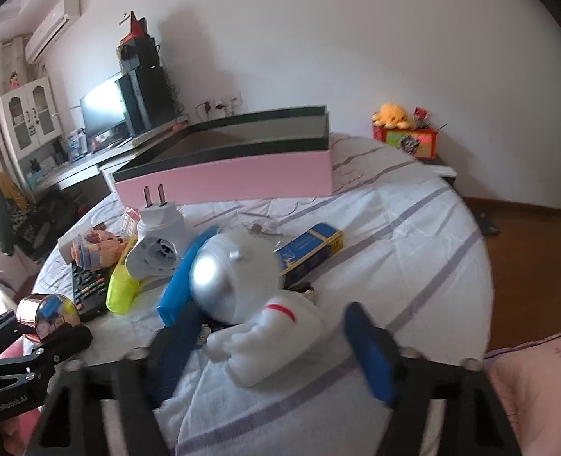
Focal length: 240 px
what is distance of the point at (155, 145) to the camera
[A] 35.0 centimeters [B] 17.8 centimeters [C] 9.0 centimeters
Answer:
A
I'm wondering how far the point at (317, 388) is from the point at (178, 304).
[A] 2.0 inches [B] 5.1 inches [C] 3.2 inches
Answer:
C
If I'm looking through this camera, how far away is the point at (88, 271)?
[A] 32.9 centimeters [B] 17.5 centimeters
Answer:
B
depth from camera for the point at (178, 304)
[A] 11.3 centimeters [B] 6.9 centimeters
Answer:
A
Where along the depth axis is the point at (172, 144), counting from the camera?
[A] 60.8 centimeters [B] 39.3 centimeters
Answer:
B
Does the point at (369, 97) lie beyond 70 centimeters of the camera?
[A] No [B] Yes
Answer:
B
